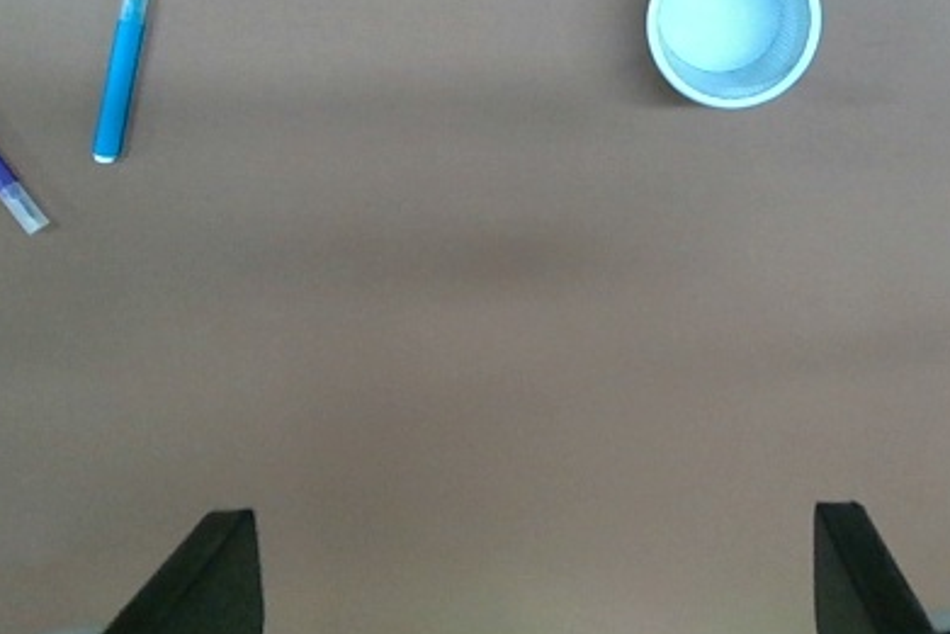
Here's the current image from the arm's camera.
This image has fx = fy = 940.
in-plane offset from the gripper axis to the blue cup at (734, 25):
Right by 10 centimetres; up by 10 centimetres.
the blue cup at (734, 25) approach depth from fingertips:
43 centimetres.
